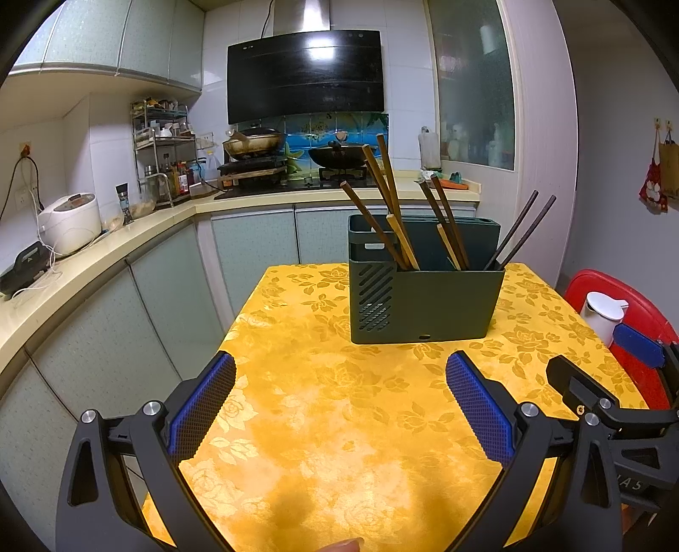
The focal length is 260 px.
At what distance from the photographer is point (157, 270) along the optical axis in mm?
737

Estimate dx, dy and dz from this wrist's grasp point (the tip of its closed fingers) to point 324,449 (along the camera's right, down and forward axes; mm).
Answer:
(-14, 130, 89)

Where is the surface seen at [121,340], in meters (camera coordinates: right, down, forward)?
(-0.614, 0.164, 0.536)

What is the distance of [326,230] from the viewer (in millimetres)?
1016

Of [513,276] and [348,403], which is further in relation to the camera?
[513,276]

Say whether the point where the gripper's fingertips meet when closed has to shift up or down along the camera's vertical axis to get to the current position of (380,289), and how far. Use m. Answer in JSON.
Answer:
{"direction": "up", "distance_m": 0.026}

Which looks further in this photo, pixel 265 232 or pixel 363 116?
pixel 363 116

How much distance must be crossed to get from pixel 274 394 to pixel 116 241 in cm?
74.2

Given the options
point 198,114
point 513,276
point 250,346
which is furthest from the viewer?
point 198,114

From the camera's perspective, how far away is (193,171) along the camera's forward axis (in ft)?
4.02

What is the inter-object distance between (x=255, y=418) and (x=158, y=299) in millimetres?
719

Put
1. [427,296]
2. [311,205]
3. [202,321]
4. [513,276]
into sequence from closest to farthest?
[427,296]
[513,276]
[311,205]
[202,321]

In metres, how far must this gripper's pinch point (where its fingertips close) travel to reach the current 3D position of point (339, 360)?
0.21

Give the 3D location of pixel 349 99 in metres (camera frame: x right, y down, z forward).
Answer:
(0.058, -0.946, 1.117)

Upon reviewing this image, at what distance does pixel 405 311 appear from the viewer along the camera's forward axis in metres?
0.33

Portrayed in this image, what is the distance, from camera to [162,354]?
2.401 ft

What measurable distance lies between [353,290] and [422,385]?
14.5 centimetres

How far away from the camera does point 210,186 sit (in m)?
1.14

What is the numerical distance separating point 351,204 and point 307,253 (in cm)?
26.8

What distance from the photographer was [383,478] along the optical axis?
187 mm

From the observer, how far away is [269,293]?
49.8 cm

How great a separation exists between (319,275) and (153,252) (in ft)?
1.99

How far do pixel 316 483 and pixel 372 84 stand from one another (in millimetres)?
1516

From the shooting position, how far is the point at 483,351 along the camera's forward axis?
32.4cm

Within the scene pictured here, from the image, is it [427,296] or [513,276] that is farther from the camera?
[513,276]

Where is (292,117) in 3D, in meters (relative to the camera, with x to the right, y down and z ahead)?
(-0.263, -0.940, 1.265)

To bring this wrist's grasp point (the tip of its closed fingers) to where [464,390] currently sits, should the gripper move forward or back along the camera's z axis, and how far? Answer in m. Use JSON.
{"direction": "back", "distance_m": 0.044}
